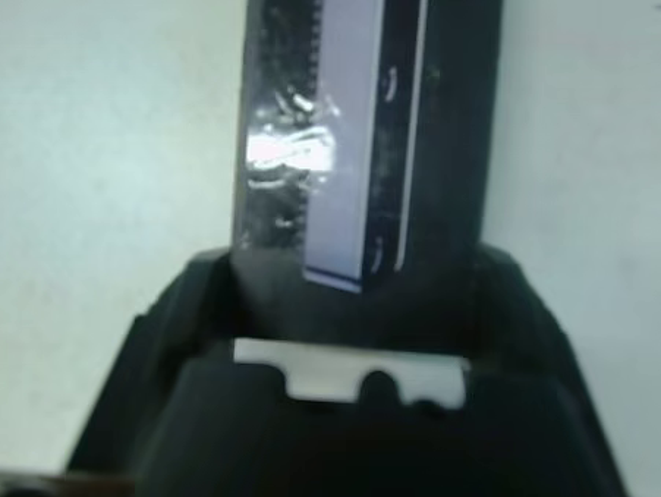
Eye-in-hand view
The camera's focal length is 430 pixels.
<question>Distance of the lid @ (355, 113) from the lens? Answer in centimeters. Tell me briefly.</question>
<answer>The estimated depth of the lid @ (355, 113) from the camera is 9.8 cm.</answer>
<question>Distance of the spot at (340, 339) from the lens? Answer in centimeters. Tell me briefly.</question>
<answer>The estimated depth of the spot at (340, 339) from the camera is 9.6 cm.</answer>
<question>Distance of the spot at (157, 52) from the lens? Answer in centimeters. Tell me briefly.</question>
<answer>The estimated depth of the spot at (157, 52) from the camera is 14.8 cm.</answer>
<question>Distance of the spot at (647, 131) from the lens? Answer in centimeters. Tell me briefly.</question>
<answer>The estimated depth of the spot at (647, 131) from the camera is 13.8 cm.</answer>
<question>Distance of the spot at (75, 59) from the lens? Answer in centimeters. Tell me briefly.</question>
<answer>The estimated depth of the spot at (75, 59) from the camera is 14.7 cm.</answer>
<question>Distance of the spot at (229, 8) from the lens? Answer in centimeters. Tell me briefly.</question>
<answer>The estimated depth of the spot at (229, 8) from the camera is 14.9 cm.</answer>
